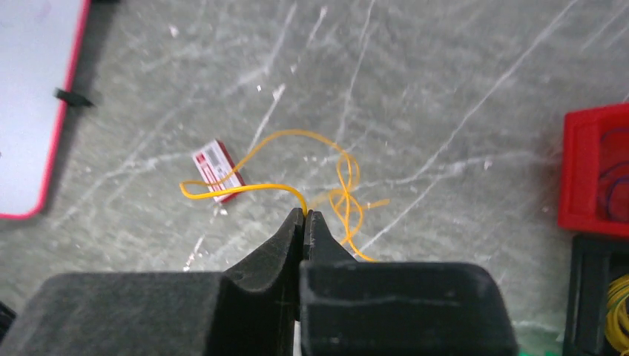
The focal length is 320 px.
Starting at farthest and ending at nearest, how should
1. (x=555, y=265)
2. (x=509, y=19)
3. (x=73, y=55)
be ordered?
1. (x=73, y=55)
2. (x=509, y=19)
3. (x=555, y=265)

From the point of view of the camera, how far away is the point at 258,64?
1.368 feet

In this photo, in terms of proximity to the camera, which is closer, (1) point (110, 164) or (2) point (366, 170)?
(2) point (366, 170)

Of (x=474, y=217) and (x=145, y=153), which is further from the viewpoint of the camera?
(x=145, y=153)

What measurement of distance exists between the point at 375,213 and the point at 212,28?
32.6cm

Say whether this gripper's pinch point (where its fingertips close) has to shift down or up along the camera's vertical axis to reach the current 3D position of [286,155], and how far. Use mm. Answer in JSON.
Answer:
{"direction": "up", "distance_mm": 45}

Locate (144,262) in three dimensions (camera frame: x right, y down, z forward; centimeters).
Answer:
(-22.5, 10.9, 40.8)

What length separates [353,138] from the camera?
0.389m

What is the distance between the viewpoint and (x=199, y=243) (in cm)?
40.0

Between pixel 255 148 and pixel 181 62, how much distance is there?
16.2cm

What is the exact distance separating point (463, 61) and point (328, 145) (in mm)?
190

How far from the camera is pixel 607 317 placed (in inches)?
12.18

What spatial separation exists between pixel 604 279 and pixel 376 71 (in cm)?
31.3

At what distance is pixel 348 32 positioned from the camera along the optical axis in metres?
0.405

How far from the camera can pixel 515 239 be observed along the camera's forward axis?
1.152 feet

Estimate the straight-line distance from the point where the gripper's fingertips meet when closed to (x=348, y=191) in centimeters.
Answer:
23.6

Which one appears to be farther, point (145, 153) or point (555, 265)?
point (145, 153)

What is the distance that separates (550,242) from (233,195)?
1.188 feet

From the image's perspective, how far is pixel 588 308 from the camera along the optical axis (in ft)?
0.983

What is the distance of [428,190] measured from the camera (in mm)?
370

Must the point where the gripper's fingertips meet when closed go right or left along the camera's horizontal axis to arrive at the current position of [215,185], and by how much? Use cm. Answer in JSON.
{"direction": "left", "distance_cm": 12.1}

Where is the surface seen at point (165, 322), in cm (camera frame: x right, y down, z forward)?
(-1.5, 1.4, 3.1)

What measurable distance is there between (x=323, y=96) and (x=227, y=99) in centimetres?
12.6

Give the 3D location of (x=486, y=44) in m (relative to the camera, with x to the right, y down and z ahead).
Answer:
(0.198, -0.157, 0.379)

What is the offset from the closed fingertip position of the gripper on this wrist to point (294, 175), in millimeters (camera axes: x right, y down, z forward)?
(-26, -20, 244)

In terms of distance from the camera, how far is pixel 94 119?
0.442m

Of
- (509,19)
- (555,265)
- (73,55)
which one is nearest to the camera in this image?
(555,265)
